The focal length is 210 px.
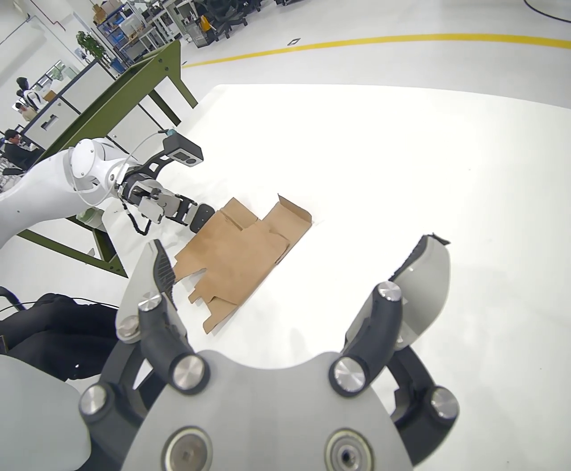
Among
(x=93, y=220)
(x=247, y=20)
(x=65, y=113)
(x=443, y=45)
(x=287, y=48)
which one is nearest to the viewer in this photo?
(x=93, y=220)

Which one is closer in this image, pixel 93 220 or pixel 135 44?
pixel 93 220

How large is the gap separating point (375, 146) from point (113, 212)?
0.72 meters

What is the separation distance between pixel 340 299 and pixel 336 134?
28.9 cm

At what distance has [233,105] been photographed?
0.61m

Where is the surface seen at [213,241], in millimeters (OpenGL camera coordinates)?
(-99, -20, -360)

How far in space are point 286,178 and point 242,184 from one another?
0.10 metres

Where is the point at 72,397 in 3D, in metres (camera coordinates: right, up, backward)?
(-0.339, -0.287, -0.340)

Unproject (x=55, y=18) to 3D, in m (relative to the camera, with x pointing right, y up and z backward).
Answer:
(-4.510, 4.489, -3.831)

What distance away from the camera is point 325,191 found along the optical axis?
0.33m

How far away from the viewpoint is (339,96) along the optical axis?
0.42 meters

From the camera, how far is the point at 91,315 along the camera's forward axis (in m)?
0.81

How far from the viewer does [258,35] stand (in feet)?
9.67

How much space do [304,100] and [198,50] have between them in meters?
5.13

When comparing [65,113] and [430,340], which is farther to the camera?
[65,113]

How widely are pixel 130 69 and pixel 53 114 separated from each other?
1.03m

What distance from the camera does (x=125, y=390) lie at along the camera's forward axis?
6.7 centimetres

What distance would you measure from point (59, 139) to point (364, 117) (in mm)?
1062

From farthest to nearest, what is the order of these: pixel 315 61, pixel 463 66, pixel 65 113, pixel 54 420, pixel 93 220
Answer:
pixel 315 61
pixel 65 113
pixel 463 66
pixel 93 220
pixel 54 420

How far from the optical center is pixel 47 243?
0.59 m

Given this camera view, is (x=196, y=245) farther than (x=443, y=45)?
No

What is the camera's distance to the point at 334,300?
0.26m

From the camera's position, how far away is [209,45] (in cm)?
395.4
